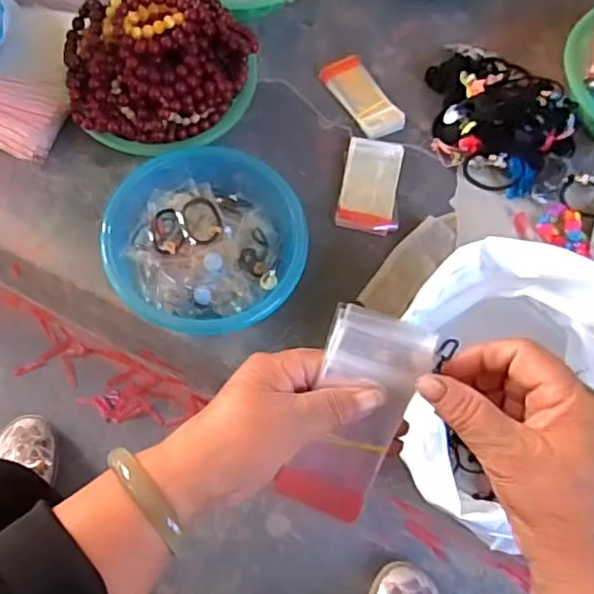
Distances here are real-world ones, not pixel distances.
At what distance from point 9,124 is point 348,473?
2.006 feet

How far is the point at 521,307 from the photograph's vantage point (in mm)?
719

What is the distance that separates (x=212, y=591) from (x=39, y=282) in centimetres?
47.3

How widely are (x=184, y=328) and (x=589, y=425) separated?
0.425 metres

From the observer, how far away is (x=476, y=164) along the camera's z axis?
82.4cm

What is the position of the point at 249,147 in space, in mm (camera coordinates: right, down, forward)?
(-69, -194, 781)

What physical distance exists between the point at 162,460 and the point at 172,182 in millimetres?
469

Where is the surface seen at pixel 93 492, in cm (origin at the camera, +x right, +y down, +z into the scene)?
(-11.1, 10.7, 29.9)

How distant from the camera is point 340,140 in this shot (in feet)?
2.684

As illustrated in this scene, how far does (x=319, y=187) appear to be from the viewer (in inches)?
30.80

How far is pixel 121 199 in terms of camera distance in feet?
2.222

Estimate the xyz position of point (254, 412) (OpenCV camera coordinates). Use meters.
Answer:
(-0.024, 0.061, 0.310)

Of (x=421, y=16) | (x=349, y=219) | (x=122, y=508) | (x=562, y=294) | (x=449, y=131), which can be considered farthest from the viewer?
(x=421, y=16)

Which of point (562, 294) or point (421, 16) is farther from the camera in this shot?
point (421, 16)

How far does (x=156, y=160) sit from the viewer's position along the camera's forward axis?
0.700 m

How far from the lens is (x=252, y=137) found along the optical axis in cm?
78.8

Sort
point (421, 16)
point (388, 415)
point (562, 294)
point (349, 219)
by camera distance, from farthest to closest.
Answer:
1. point (421, 16)
2. point (349, 219)
3. point (562, 294)
4. point (388, 415)

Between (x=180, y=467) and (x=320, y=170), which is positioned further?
(x=320, y=170)

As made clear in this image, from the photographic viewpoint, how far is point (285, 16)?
0.889 m

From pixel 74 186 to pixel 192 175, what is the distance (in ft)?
0.547

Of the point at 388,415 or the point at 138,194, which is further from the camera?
the point at 138,194

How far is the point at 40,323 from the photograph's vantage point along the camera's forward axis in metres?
0.835

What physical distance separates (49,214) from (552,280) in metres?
0.571
